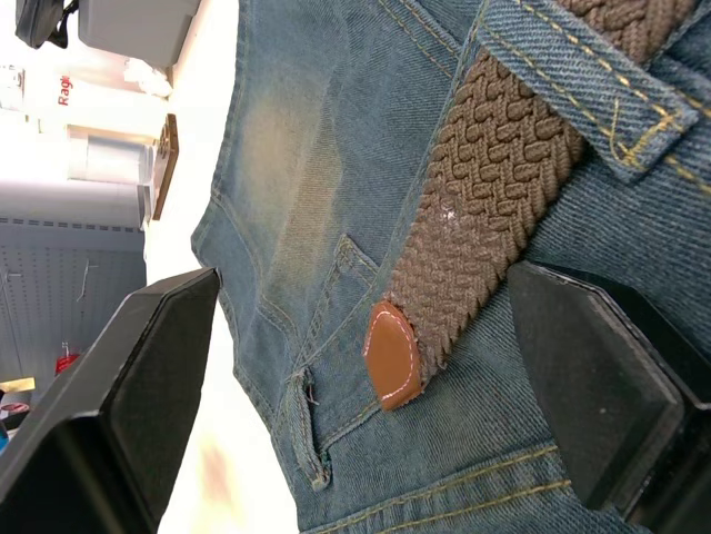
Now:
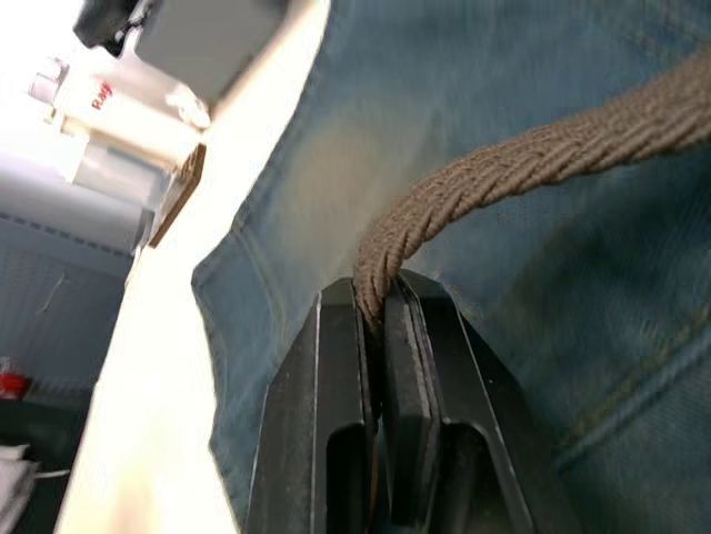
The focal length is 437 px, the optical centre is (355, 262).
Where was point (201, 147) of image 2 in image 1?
[171, 117]
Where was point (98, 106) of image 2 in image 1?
[64, 102]
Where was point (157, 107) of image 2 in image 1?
[119, 87]
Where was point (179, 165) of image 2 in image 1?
[157, 138]
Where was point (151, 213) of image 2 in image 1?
[146, 188]
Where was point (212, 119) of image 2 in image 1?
[172, 85]
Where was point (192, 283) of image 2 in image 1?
[193, 249]
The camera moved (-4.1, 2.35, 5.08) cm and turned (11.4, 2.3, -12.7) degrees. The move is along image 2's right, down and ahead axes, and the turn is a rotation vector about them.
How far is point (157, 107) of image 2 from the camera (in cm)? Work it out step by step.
Match in image 1: (119, 87)
Lens distortion: small
Without the rotation = (119, 87) rotated by (-11.4, -2.3, 12.7) degrees = (146, 132)
Disparity in y = 132 - 107 = 25 px
Pixels from centre = 132 - 262 = -130 px
Depth = (focal length * move down - pixels from centre * move ahead) / disparity = (437 * 2.35 - (-130) * 5.08) / 25 = (1026.95 - (-660.4)) / 25 = 1687.35 / 25 = 67.5 cm
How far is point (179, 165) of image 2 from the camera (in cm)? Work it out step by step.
Match in image 1: (157, 138)
Lens distortion: small
Without the rotation = (157, 138) rotated by (-11.4, -2.3, 12.7) degrees = (167, 185)
Disparity in y = 185 - 165 = 20 px
Pixels from centre = 185 - 262 = -77 px
Depth = (focal length * move down - pixels from centre * move ahead) / disparity = (437 * 2.35 - (-77) * 5.08) / 20 = (1026.95 - (-391.16)) / 20 = 1418.11 / 20 = 70.9 cm
